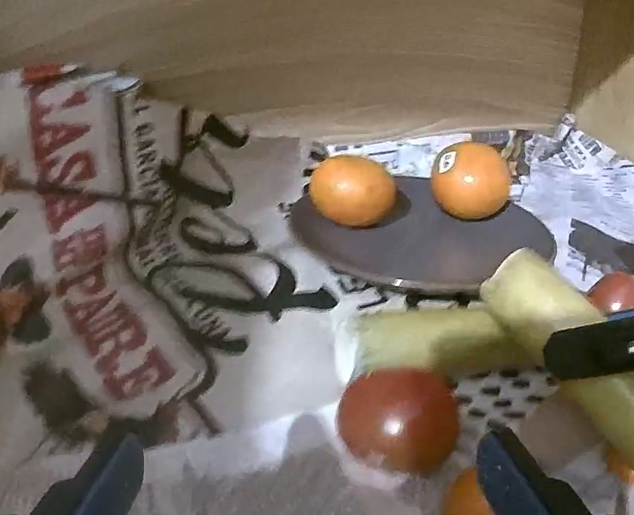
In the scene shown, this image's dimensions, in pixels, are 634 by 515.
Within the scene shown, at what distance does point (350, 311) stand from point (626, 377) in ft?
0.537

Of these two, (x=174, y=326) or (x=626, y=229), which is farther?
(x=626, y=229)

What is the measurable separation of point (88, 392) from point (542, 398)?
0.777 ft

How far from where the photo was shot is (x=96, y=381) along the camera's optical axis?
21.5cm

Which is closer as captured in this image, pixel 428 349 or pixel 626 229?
pixel 428 349

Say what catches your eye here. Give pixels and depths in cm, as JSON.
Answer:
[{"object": "small orange", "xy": [468, 507], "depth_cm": 13.9}, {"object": "wooden shelf wall", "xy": [235, 17], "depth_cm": 34.5}, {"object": "tomato", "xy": [396, 421], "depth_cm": 15.9}]

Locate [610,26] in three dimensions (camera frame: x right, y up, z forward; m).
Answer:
(0.340, 0.282, 0.404)

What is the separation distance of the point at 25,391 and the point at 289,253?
19.2cm

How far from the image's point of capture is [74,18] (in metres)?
0.293

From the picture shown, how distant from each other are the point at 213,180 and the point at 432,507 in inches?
10.69

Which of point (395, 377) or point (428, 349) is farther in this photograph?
point (428, 349)

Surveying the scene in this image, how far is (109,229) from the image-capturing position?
27.1 cm

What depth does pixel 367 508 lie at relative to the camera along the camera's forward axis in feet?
0.529

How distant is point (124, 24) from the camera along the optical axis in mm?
313

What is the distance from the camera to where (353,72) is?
407 millimetres

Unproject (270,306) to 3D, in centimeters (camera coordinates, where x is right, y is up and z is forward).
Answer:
(-2.7, -2.9, 26.9)

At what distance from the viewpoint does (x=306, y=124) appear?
420mm

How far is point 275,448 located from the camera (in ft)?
0.618
